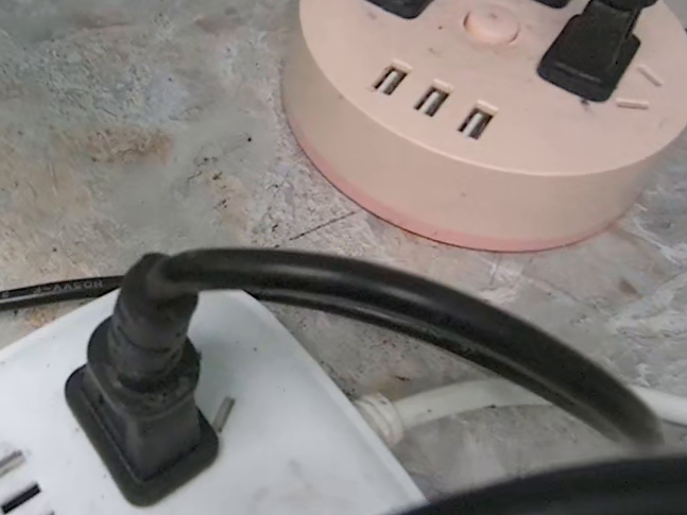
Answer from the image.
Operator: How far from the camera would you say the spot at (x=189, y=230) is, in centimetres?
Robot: About 19.4 cm.
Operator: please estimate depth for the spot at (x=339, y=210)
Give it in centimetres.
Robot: The camera is 21.1 cm from the spot at (x=339, y=210).
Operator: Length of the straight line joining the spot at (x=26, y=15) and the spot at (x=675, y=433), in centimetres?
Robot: Around 21.9 cm.
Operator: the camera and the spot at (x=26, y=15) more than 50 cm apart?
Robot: nope
